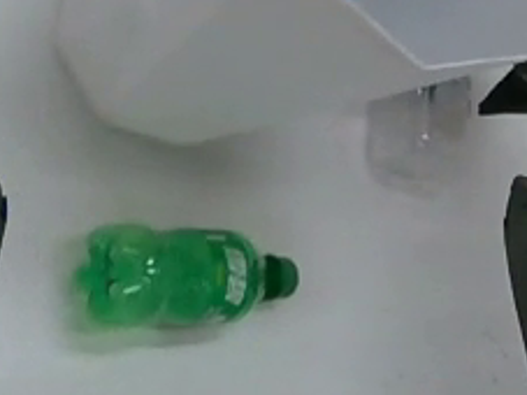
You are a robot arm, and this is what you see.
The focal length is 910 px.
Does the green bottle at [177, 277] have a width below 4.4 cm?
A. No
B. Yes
A. No
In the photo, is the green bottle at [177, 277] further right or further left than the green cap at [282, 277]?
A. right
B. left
B. left
